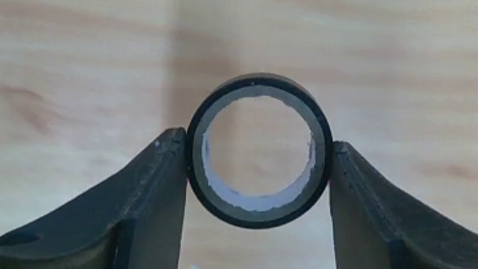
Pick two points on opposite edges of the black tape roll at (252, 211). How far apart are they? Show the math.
Actual span ≈ 4.3 cm
Edge pixels: (259, 74), (259, 227)
Span in the image = 227 − 74 = 153 px
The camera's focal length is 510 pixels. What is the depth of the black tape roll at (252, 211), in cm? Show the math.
Depth = focal length × actual span / span in the image = 510 × 4.3 / 153 = 14.3 cm
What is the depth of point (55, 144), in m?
0.21
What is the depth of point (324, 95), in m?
0.22
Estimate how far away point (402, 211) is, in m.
0.09
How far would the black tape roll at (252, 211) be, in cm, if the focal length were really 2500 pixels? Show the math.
Depth = focal length × actual span / span in the image = 2500 × 4.3 / 153 = 70.3 cm
